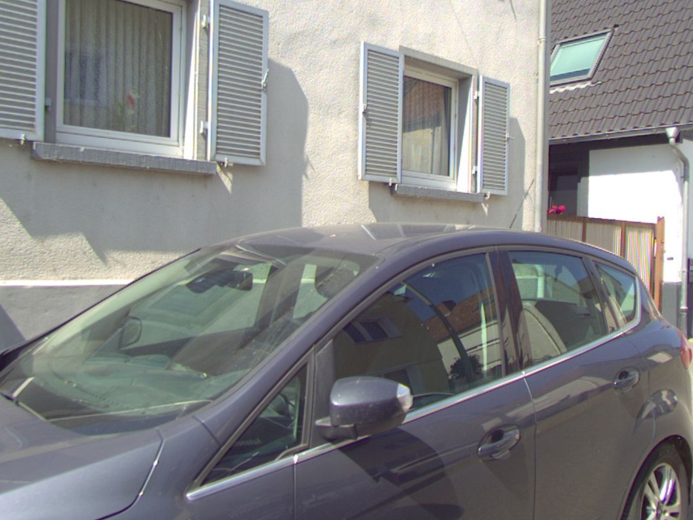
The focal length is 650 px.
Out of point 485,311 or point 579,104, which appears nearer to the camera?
point 485,311

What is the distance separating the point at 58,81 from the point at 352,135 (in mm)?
2602

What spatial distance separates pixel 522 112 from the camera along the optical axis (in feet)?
24.7

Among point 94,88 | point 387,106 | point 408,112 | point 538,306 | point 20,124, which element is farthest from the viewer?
point 408,112

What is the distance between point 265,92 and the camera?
512cm

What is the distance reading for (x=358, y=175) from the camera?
5.86 m

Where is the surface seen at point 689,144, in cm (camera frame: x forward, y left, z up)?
(1116, -559, 182)

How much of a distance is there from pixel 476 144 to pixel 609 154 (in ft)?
20.5

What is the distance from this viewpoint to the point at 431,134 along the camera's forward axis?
7.17 m

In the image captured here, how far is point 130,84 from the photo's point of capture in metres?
4.80

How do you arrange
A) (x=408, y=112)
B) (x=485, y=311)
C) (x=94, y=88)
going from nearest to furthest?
(x=485, y=311), (x=94, y=88), (x=408, y=112)

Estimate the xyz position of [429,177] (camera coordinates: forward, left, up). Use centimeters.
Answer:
(673, -83, 81)

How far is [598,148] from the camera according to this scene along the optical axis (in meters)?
11.9

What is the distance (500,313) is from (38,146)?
2940mm

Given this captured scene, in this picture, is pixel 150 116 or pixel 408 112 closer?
pixel 150 116

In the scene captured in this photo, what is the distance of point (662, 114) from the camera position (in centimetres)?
1080

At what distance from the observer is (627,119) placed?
11169 millimetres

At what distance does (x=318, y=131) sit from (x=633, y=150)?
7.75 m

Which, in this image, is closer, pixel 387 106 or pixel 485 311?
pixel 485 311

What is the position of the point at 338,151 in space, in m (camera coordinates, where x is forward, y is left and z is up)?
(5.75, 0.08, 0.92)

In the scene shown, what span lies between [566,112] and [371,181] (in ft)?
24.4

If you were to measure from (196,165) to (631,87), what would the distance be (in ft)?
30.9

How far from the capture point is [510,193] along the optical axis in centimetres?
742
